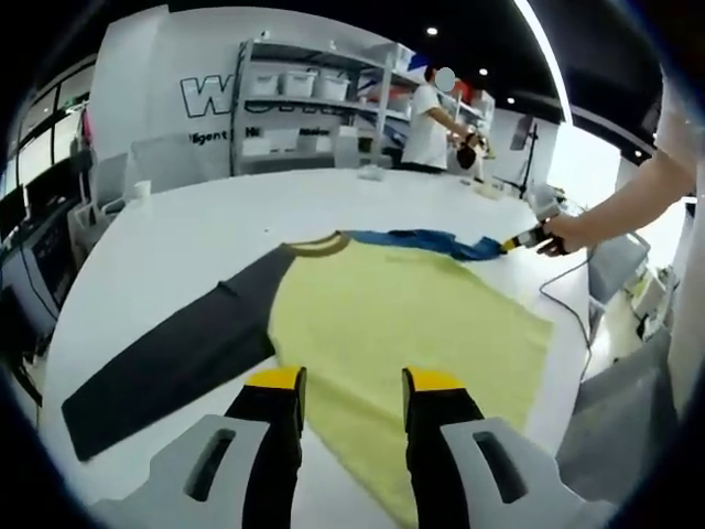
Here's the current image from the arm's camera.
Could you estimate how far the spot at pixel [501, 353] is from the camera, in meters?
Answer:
0.248
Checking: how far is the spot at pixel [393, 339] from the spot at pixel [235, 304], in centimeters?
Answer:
19.9
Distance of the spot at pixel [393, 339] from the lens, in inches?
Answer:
10.1
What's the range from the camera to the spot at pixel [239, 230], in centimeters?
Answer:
43.9
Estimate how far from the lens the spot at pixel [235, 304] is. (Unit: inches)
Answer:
10.4
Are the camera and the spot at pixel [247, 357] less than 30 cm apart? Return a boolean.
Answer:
True
